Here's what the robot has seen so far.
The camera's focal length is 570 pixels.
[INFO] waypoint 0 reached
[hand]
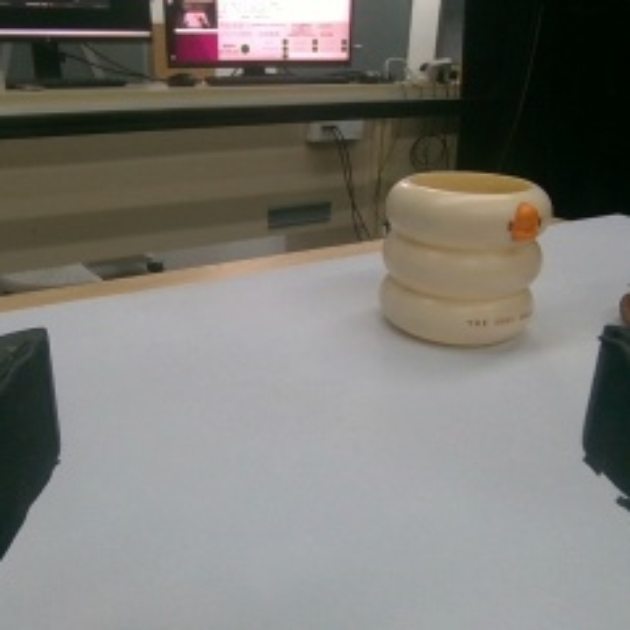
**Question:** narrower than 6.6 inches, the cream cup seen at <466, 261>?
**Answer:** yes

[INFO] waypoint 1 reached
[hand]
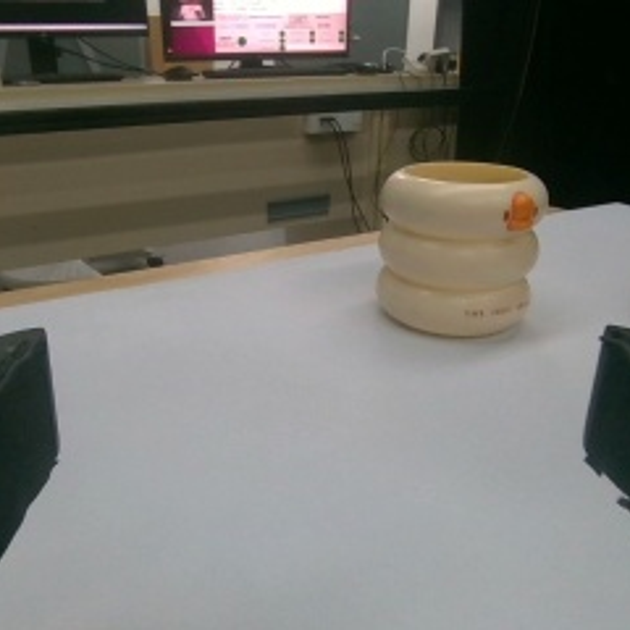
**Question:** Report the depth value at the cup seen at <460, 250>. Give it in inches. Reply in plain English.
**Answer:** That's 14 inches.

